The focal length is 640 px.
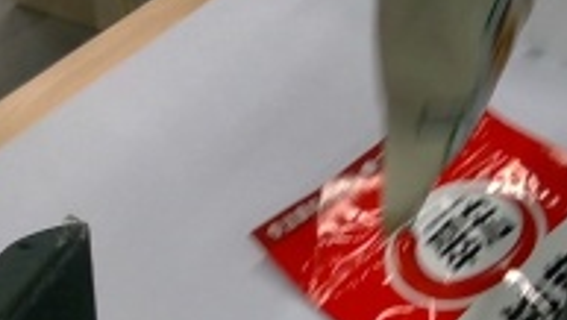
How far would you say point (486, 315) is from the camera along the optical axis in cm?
27.9

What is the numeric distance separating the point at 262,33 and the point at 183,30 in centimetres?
6.9

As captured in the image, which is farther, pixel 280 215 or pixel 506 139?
pixel 506 139

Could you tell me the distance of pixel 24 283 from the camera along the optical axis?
3.05 inches

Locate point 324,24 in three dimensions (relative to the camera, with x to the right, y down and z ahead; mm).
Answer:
(30, -101, 494)

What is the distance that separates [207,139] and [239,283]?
0.12 m

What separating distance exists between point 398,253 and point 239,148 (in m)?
0.13

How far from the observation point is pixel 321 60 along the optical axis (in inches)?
18.02

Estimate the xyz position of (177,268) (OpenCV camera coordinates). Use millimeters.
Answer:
(-56, 58, 330)

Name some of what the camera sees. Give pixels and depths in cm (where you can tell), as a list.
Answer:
- hanging beige packet [453, 4]
- red packet [503, 297]: 28.4 cm

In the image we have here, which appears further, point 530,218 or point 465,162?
point 465,162

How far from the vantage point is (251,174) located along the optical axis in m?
0.38

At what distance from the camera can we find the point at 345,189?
34.1cm

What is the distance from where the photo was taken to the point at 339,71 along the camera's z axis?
44.4 cm

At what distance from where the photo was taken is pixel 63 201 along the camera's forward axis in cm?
38.5

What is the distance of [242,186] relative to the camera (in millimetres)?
371

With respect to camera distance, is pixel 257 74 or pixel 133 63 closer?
pixel 257 74

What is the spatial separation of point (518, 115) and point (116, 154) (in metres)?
0.25
